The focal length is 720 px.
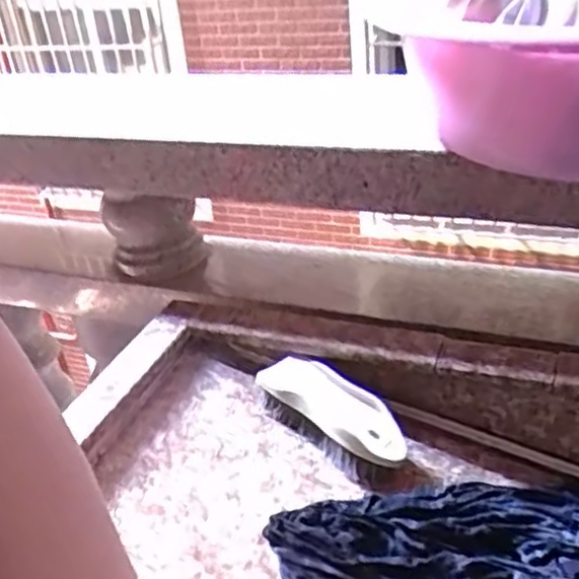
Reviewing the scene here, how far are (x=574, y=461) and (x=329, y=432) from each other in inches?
8.46

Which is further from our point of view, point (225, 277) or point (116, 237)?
point (225, 277)

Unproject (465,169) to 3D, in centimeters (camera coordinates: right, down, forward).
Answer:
(12.9, -8.7, 52.9)

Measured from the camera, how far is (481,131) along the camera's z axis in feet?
1.624

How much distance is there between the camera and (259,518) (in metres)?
0.531

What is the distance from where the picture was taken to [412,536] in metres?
0.496

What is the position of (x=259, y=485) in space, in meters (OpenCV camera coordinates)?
(-0.024, 0.154, 0.558)

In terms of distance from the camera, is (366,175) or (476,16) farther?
(366,175)

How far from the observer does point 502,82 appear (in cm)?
43.1

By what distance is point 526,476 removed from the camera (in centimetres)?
59.6

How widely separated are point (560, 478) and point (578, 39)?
370 millimetres

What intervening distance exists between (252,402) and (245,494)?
0.102 metres

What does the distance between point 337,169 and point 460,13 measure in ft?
0.578

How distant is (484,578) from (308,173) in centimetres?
32.9

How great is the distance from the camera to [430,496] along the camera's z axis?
543mm

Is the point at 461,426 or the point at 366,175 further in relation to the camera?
the point at 461,426

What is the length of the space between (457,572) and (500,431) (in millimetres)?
181

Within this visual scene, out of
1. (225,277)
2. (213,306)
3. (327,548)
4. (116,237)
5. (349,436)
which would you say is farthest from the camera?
(225,277)

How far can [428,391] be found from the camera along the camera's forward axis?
615mm

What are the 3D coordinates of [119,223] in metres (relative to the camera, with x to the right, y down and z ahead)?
(-0.184, -0.071, 0.772)

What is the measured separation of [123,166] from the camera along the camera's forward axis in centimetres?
66.1

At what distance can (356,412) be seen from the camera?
0.581m

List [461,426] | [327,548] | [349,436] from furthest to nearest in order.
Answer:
1. [461,426]
2. [349,436]
3. [327,548]
